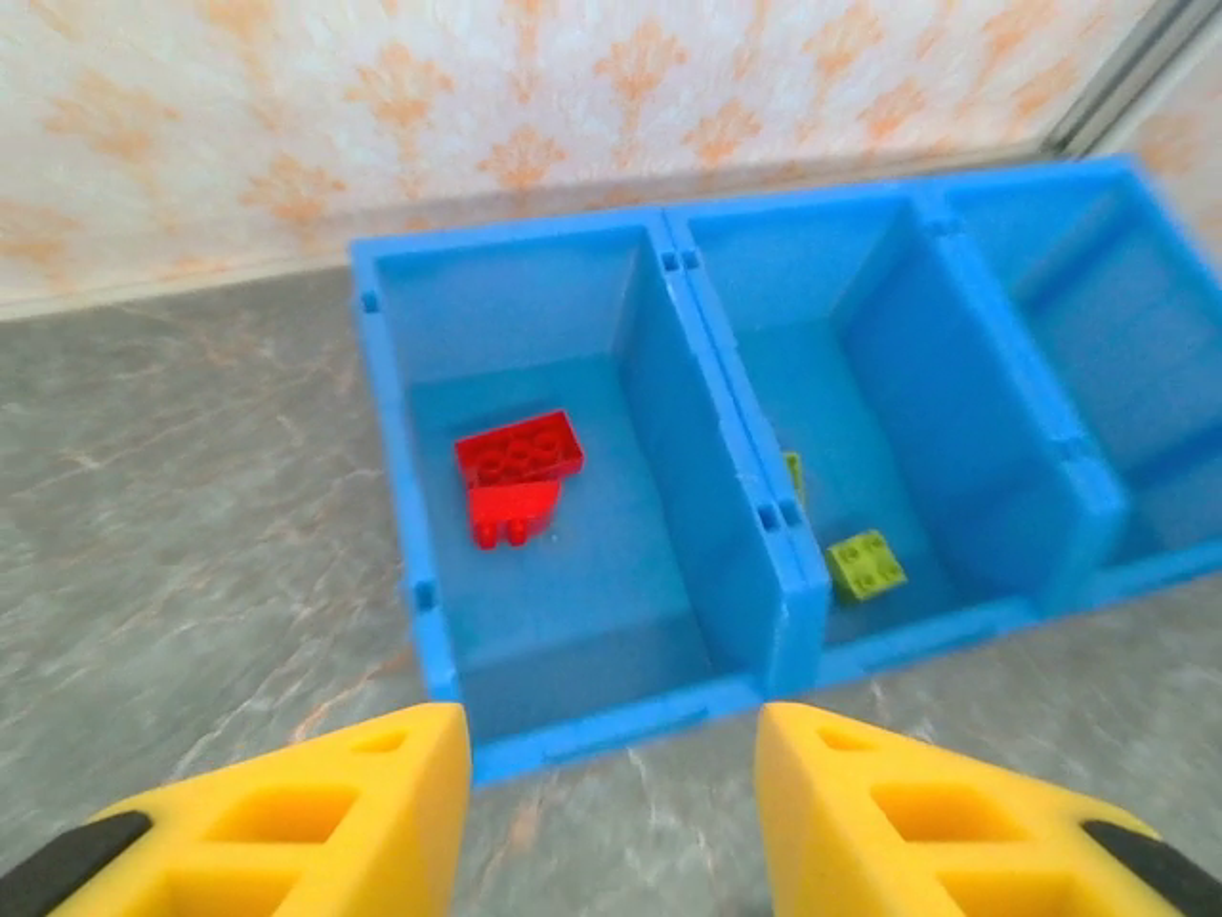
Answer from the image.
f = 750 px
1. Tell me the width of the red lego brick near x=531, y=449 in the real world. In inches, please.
1.3 in
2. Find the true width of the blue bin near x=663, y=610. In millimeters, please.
148 mm
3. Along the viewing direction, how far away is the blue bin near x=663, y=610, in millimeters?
400 mm
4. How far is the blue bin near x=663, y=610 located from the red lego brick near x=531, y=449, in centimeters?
11.2 cm
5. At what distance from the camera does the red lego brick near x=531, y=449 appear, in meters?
0.412 m
